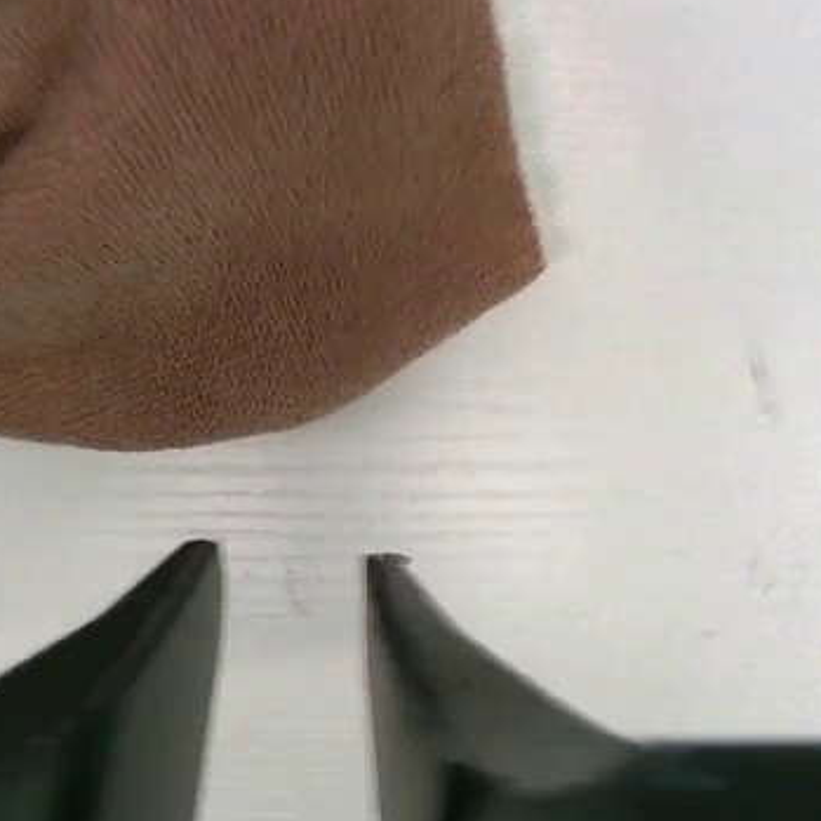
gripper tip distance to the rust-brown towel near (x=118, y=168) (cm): 7
